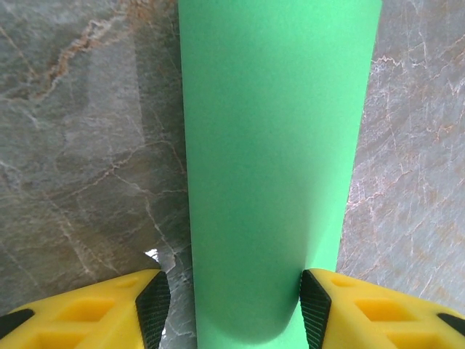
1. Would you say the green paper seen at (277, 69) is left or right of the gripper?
Right.
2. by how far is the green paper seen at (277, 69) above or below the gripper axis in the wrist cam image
6.5 cm up.
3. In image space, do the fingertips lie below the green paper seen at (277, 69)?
Yes.
